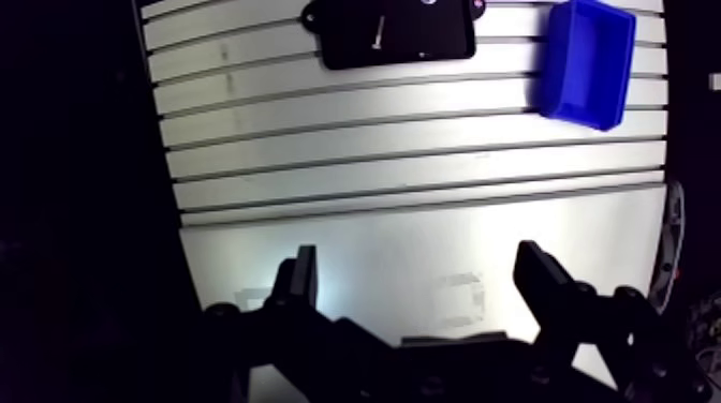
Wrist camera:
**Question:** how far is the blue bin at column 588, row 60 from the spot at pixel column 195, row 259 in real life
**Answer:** Around 66.8 cm, point to point.

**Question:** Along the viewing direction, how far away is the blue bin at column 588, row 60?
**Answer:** Maybe 48.8 cm.

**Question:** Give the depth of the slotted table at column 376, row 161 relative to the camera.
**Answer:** Its depth is about 56.4 cm.

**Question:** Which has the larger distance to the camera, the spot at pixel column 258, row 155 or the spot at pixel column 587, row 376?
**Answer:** The spot at pixel column 258, row 155 is further.

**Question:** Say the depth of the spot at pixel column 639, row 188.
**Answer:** That's 53.7 cm.

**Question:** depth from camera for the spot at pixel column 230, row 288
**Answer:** The depth is 63.5 cm.

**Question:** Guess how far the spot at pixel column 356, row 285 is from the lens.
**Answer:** Depth: 62.1 cm.

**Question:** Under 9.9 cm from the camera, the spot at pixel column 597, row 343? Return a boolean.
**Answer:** False

